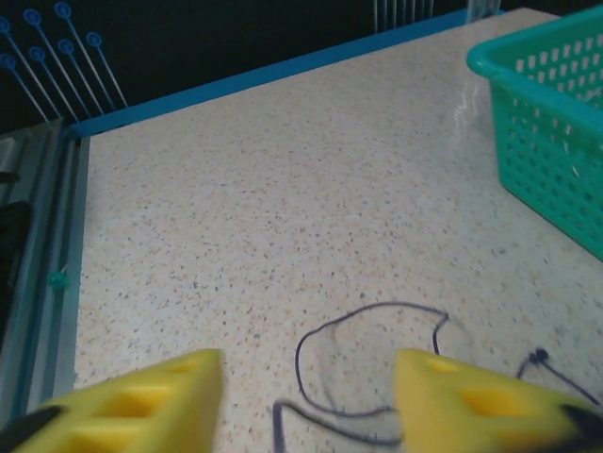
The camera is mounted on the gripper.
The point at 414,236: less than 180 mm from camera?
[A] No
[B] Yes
[A] No
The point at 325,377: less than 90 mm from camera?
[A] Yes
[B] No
[B] No
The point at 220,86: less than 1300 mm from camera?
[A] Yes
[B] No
[A] Yes
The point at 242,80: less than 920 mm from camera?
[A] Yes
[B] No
[A] Yes
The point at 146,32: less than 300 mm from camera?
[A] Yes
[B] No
[B] No
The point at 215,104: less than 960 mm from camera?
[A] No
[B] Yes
[B] Yes
